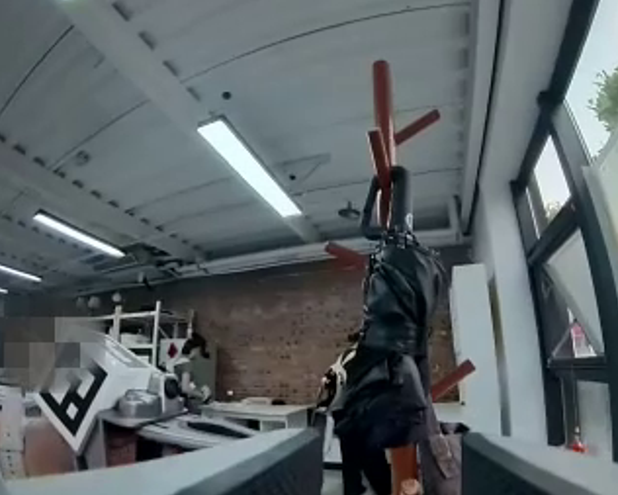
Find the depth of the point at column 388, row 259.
Approximately 29.8 cm.
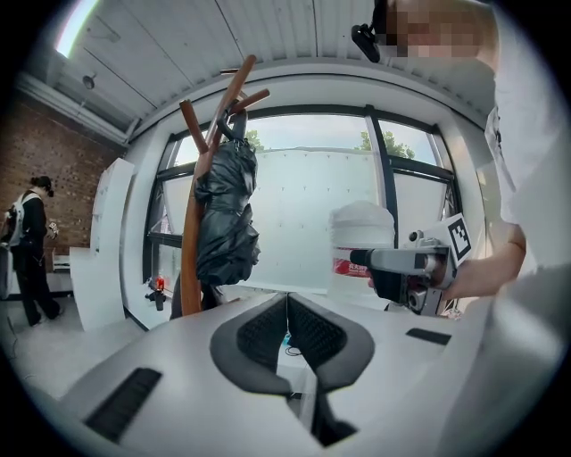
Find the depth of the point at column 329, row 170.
Approximately 106.2 cm.
